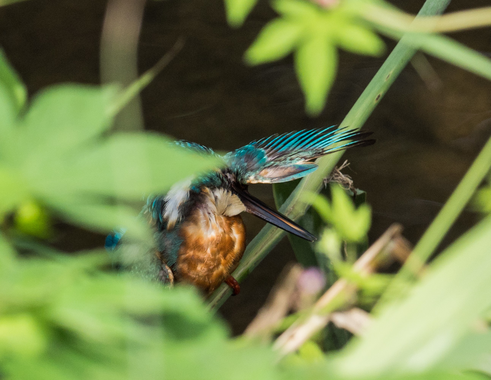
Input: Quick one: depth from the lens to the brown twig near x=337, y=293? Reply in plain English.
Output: The brown twig near x=337, y=293 has a depth from the camera of 12.2 in.
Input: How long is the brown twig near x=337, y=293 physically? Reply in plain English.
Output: Judging from the image, the brown twig near x=337, y=293 is about 2.8 in long.
